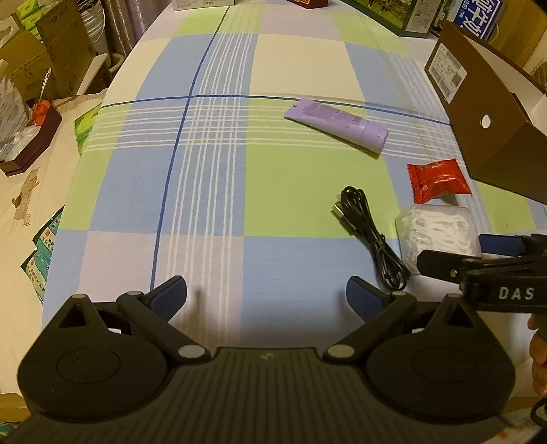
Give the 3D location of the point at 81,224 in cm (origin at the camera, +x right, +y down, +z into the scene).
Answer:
(-18.1, 0.7, 20.1)

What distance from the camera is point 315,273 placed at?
197 millimetres

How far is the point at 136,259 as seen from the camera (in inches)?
7.57

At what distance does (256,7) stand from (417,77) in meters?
0.348

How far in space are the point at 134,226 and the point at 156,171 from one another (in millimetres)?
59

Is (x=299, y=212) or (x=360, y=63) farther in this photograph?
(x=360, y=63)

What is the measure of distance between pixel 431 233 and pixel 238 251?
16.8 centimetres

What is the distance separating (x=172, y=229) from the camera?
0.206 metres

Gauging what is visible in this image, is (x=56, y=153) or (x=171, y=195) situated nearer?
(x=171, y=195)

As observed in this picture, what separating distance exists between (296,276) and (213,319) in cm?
7.2

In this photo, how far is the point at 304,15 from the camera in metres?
0.392

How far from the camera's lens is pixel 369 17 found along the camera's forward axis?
42.7 cm

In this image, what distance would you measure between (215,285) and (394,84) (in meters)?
0.364

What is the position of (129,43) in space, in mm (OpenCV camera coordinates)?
(-831, -1051, 1105)

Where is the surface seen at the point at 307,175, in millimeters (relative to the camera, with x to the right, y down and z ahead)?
(38, -40, 237)

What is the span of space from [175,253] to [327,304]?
128 millimetres

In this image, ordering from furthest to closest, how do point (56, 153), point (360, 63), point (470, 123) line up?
point (56, 153)
point (360, 63)
point (470, 123)

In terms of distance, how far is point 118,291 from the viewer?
17.9 cm

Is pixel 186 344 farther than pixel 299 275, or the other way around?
pixel 299 275

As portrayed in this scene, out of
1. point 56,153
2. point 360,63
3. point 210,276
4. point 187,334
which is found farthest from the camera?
point 56,153

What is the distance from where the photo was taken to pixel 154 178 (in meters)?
0.226

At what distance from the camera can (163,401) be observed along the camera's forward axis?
0.041m

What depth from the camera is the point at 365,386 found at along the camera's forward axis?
0.153 ft
